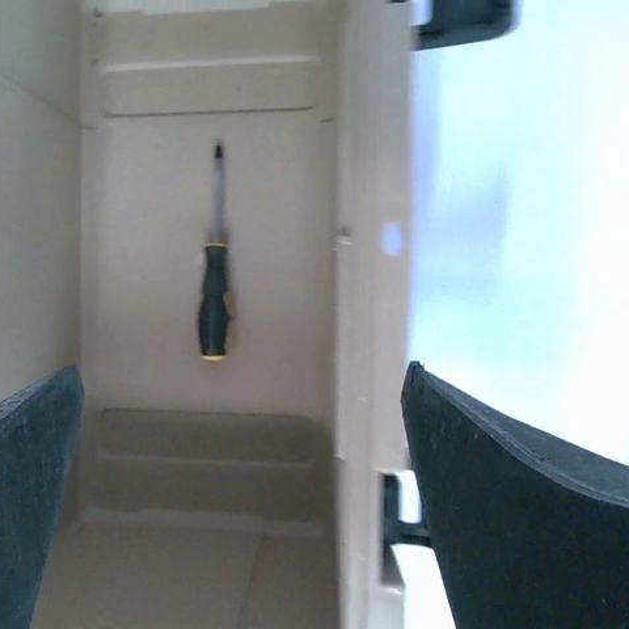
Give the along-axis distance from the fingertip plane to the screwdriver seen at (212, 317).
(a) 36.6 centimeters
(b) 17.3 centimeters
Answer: b
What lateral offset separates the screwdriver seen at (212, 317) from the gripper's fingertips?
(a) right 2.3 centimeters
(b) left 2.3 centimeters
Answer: b
